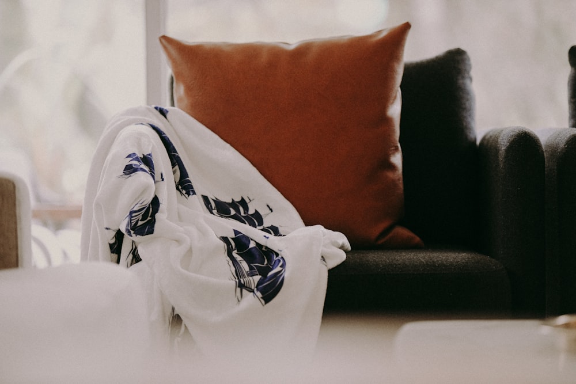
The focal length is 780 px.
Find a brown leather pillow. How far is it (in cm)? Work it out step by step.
Pixel: (310, 121)
Opposite edges: (162, 36), (420, 241)
Size in pixels = √((420 − 162)² + (241 − 36)²) = 330 px
True size ≈ 70.4 cm
Depth = focal length × true size ÷ size in pixels = 780 × 70.4 ÷ 330 = 166.4 cm
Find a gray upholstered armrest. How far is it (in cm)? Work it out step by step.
Pixel: (515, 212)
Opposite edges: (504, 129), (527, 314)
Size in pixels = √((527 − 504)² + (314 − 129)²) = 186 px
True size ≈ 35.2 cm
Depth = focal length × true size ÷ size in pixels = 780 × 35.2 ÷ 186 = 147.6 cm
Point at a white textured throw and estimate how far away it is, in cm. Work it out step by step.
Pixel: (205, 240)
Opposite edges: (102, 136), (314, 346)
Size in pixels = √((314 − 102)² + (346 − 136)²) = 298 px
True size ≈ 54.5 cm
Depth = focal length × true size ÷ size in pixels = 780 × 54.5 ÷ 298 = 142.7 cm
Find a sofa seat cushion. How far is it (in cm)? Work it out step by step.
Pixel: (420, 282)
Opposite edges: (328, 280), (508, 284)
Size in pixels = √((508 − 328)² + (284 − 280)²) = 180 px
True size ≈ 32.3 cm
Depth = focal length × true size ÷ size in pixels = 780 × 32.3 ÷ 180 = 140.0 cm
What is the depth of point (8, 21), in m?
2.268
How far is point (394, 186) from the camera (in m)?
1.660
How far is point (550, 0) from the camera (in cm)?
231.0
